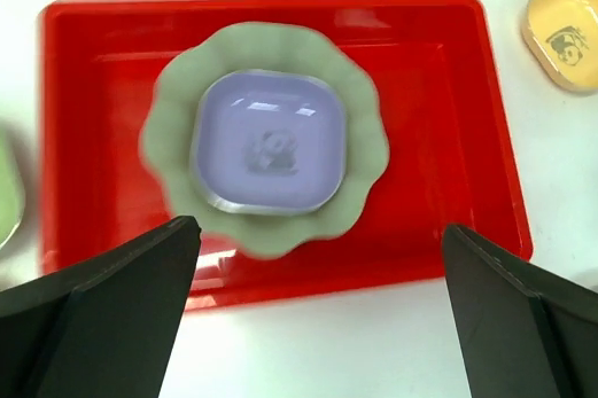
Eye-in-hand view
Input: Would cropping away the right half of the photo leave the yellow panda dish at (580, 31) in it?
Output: no
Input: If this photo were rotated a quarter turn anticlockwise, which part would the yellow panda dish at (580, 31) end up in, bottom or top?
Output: top
